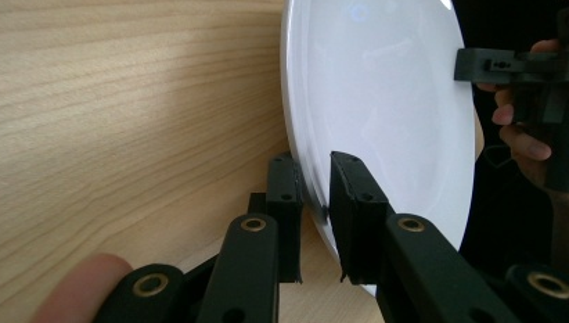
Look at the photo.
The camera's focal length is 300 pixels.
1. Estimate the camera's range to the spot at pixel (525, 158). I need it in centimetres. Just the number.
26.2
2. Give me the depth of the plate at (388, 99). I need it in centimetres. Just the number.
19.8
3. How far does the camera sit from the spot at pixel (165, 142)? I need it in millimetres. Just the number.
119
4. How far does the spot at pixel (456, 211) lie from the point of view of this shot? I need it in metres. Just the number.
0.218
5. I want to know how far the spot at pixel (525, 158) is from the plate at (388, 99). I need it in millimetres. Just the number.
162
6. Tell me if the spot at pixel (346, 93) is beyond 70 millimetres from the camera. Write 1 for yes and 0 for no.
1
